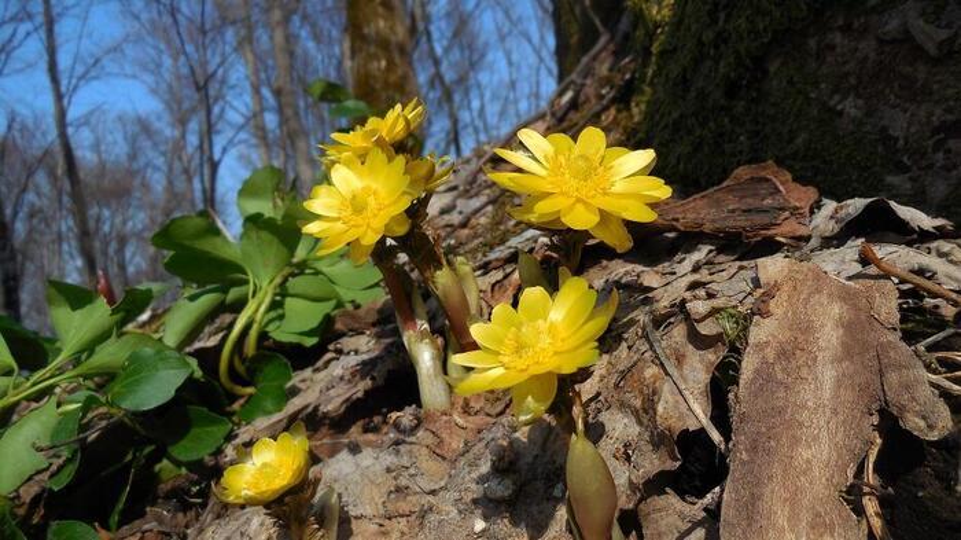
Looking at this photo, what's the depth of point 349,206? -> Depth: 19.8 cm.
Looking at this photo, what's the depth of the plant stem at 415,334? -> Depth: 22.6 cm.
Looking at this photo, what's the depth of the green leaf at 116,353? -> Depth: 23.4 cm.
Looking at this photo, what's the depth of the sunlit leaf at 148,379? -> Depth: 22.2 cm.
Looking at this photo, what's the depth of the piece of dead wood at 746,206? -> Depth: 22.7 cm.
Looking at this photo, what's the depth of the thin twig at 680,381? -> Depth: 17.9 cm.
